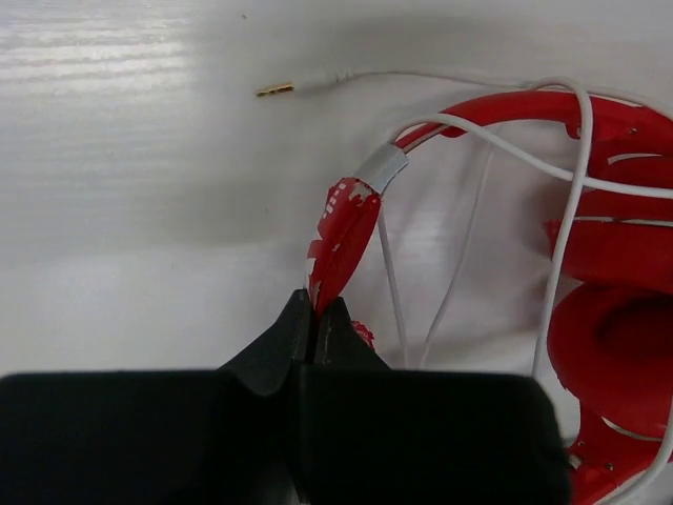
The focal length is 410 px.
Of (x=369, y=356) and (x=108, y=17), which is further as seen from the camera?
(x=108, y=17)

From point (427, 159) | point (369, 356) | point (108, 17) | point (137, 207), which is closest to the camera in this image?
point (369, 356)

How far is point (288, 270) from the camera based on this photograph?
189 mm

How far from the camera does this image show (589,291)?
0.173 metres

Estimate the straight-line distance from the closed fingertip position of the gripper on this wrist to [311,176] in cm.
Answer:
5.6

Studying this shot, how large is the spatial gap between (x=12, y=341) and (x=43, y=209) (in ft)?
0.203

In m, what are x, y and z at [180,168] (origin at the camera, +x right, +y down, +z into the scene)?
(-0.061, -0.034, 0.161)

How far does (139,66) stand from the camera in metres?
0.144

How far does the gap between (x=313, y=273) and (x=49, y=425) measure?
0.095 m

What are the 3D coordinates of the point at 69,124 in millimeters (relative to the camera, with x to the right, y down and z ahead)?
(-95, -47, 146)

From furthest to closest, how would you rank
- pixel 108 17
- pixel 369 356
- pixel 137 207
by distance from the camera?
1. pixel 137 207
2. pixel 108 17
3. pixel 369 356

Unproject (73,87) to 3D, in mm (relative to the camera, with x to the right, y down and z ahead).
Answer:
(-92, -59, 142)

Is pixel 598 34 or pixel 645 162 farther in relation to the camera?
pixel 598 34

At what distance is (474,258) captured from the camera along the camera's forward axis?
0.210m

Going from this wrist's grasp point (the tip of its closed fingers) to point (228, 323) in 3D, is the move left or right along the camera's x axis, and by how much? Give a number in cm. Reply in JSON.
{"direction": "left", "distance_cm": 4.4}

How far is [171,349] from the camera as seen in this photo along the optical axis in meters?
0.192

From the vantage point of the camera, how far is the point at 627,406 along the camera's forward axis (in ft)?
0.509

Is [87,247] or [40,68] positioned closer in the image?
[40,68]

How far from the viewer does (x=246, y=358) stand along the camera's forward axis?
88 mm

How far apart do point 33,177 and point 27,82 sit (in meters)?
0.033

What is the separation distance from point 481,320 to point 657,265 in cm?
9.9

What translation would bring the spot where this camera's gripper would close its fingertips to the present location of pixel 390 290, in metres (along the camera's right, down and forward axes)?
(0.033, 0.000, 0.055)

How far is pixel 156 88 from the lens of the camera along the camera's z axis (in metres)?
0.148

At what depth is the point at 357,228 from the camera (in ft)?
0.407

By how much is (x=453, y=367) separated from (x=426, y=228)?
0.299 feet

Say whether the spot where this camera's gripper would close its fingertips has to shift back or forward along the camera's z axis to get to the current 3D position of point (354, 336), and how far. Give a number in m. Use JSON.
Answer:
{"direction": "back", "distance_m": 0.048}

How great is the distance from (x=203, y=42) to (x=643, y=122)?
0.497ft
